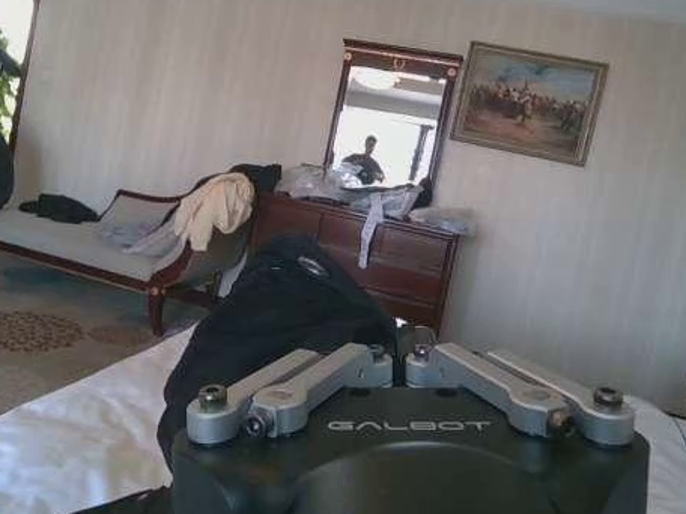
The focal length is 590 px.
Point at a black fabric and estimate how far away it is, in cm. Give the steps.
Pixel: (57, 208)
Edges: (28, 202), (97, 216)
Apparent size = sqrt((97 - 28)**2 + (216 - 202)**2) = 70 px
Real size ~ 46.7 cm
Distance = focal length * real size / apparent size = 590 * 46.7 / 70 = 393.6 cm
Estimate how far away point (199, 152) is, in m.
4.043
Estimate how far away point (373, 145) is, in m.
3.720
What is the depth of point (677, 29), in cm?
337.3
